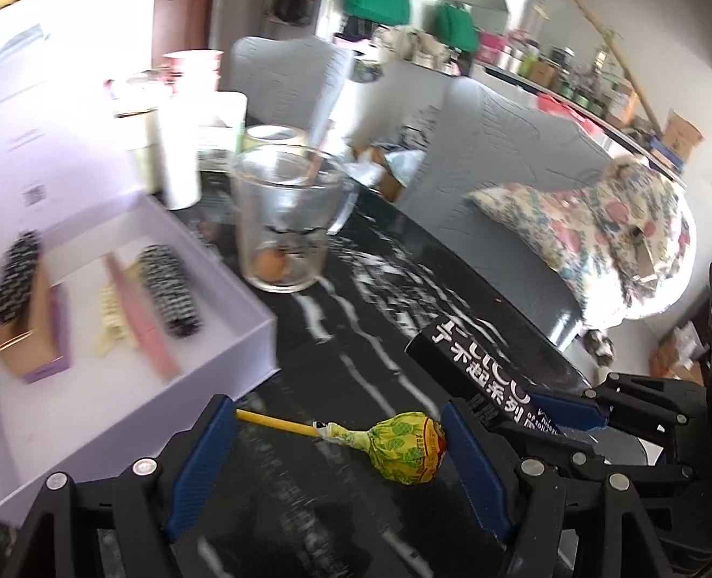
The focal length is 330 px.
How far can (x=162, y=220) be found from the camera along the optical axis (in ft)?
0.85

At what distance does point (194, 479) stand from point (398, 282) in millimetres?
283

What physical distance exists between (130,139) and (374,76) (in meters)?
2.02

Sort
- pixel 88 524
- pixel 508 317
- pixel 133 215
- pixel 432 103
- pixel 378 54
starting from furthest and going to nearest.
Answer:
pixel 432 103 > pixel 378 54 > pixel 508 317 > pixel 133 215 > pixel 88 524

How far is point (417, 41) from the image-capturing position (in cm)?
186.6

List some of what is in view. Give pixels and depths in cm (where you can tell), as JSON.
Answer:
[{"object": "open lilac box", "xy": [121, 291], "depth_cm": 21.4}, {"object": "pink stick", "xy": [142, 324], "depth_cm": 20.4}, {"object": "black marble-patterned table", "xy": [370, 324], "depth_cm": 28.4}, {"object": "lollipop", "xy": [407, 454], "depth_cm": 9.5}, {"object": "floral cushion", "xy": [602, 227], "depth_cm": 35.8}, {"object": "clear glass mug", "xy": [283, 216]}]

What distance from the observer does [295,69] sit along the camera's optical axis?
2.025 ft

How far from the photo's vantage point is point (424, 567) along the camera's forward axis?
14.8 cm

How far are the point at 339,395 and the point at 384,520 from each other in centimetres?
9.5

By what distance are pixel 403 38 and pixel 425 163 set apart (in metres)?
1.95

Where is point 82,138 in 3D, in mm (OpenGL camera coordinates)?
(-282, 168, -234)

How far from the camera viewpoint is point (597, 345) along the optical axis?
1430mm

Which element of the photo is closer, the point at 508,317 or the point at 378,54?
the point at 508,317

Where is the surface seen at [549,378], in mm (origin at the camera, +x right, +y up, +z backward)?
(194, -86, -282)

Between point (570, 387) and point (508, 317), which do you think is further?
point (508, 317)

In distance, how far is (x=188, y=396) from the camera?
0.16 m

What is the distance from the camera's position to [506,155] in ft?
1.62

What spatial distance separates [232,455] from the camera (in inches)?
7.06
